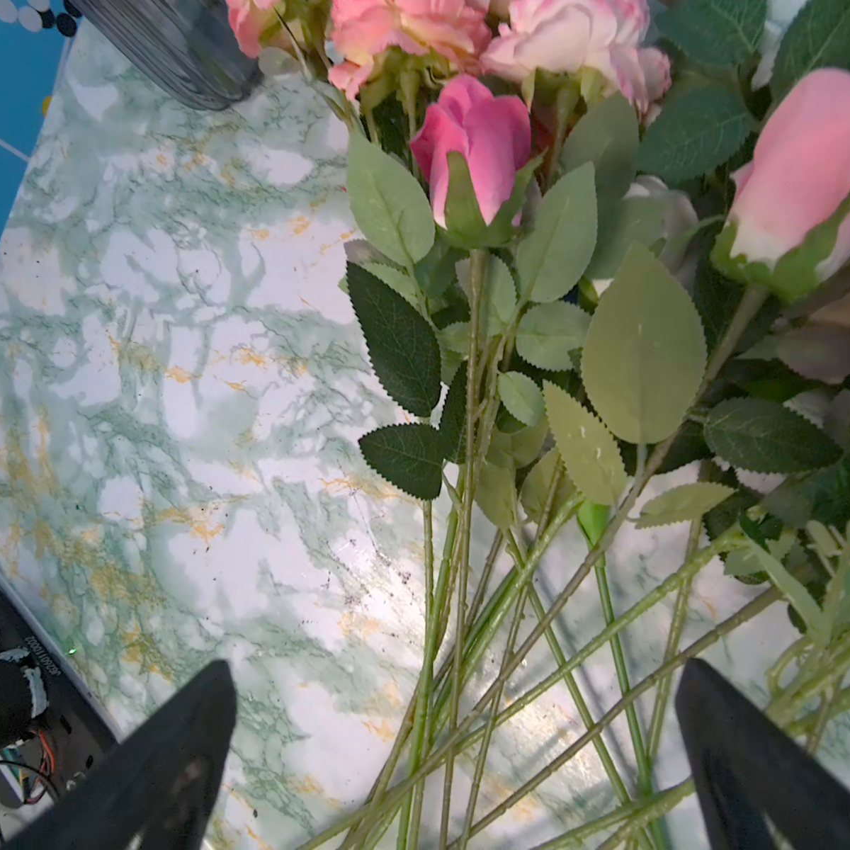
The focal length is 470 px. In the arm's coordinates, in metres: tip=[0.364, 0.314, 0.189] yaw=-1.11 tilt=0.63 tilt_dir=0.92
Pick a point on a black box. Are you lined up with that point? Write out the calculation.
Black box: pixel (46, 667)
Spot straight below the gripper: (537, 553)
Offset right in the picture ≈ -0.386 m
Offset up in the picture ≈ -0.112 m
Picture right, in the arm's axes = (cos(yaw), sin(yaw)) = (cos(-1.11), sin(-1.11)) = (0.445, -0.896)
Picture up, in the arm's axes = (-sin(yaw), cos(yaw)) = (0.896, 0.445)
Move = offset right × picture right + offset up × picture up = -0.386 × (0.445, -0.896) + (-0.112) × (0.896, 0.445) = (-0.272, 0.296) m
Goal = tip + move = (0.364, 0.314) + (-0.272, 0.296) = (0.092, 0.610) m
Length of the move = √((-0.272)² + 0.296²) = 0.402 m
Lined up (within 0.02 m)? 0.402 ≥ 0.02, so no
